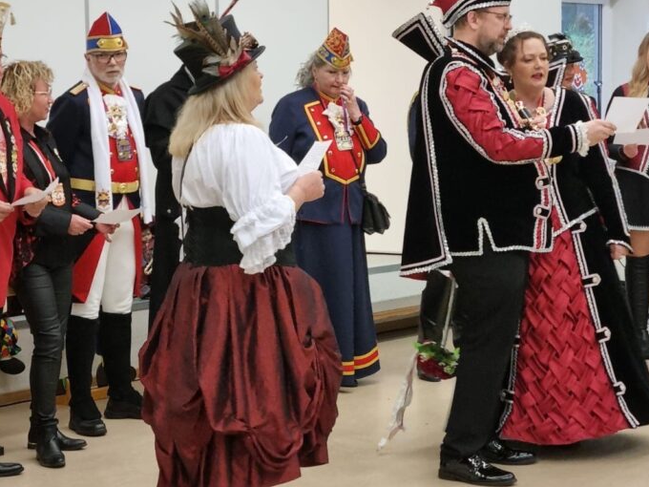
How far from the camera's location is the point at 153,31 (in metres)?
6.51

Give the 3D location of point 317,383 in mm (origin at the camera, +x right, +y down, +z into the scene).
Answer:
(-19, 377, 3541)

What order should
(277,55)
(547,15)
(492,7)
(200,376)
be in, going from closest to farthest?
(200,376) → (492,7) → (277,55) → (547,15)

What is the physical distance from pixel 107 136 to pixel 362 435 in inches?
61.3

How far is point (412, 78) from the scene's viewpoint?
28.2 feet

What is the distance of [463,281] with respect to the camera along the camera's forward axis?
4453 mm

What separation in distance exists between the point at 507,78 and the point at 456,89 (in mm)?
334

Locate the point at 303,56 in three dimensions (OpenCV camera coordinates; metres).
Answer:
(-0.12, -1.05, 7.34)

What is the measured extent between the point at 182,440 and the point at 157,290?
7.50ft

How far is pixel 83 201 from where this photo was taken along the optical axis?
5.26 meters

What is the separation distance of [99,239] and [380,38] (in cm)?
392

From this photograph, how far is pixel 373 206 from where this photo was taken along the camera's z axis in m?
6.21

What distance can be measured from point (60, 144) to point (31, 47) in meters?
0.95

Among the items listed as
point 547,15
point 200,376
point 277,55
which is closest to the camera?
point 200,376

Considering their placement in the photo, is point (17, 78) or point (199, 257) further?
point (17, 78)

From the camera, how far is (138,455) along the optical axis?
4941 mm

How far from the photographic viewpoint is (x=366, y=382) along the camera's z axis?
628cm

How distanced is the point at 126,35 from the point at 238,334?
3.27m

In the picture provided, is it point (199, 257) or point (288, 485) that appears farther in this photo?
point (288, 485)

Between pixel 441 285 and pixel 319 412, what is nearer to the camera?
pixel 319 412

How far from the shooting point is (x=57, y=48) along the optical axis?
20.0ft

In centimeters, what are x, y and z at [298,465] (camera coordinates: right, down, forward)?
(-7, 59, 349)

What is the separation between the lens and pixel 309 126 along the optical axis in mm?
6002
